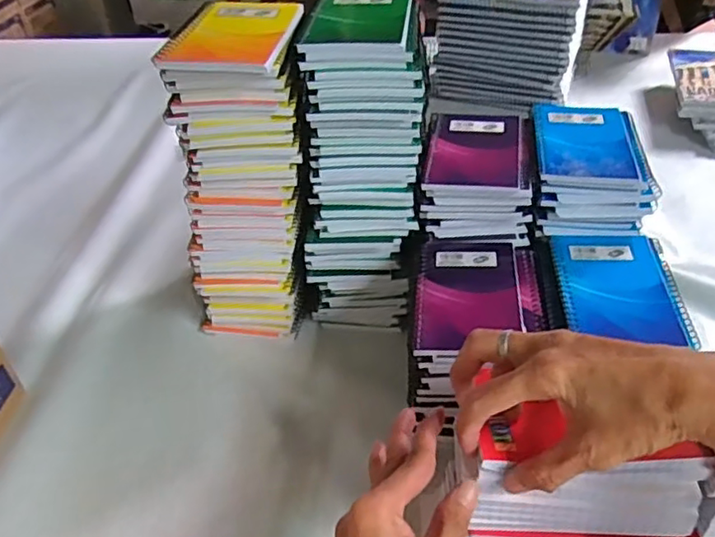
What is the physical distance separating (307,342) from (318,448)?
0.126m

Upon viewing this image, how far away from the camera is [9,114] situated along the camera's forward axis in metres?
1.073

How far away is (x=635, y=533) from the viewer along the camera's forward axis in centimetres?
33.8

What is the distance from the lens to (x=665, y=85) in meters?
1.003

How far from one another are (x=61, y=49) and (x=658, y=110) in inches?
46.20

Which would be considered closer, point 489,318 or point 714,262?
point 489,318

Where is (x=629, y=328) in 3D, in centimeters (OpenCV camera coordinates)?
(19.8, 4.3, 43.7)

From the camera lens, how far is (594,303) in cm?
46.1

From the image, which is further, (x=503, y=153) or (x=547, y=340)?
(x=503, y=153)

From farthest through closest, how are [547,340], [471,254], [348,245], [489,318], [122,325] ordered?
[122,325], [348,245], [471,254], [489,318], [547,340]

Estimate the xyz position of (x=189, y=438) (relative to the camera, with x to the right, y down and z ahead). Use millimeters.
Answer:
(-143, 146, 524)

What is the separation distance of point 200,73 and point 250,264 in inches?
7.06

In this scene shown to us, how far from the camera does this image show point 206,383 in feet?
1.864

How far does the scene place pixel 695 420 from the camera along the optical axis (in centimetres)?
26.8

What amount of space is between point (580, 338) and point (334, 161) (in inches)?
10.34

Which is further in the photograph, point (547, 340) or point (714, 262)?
point (714, 262)

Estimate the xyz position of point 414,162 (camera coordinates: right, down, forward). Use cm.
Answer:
(4.7, -8.7, 49.8)

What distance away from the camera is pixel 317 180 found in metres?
0.514

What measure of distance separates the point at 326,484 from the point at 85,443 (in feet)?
0.693

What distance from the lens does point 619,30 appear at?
1114 mm

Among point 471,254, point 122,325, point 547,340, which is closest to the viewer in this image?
point 547,340

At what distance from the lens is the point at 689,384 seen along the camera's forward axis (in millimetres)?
270

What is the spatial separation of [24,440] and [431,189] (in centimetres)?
40.5
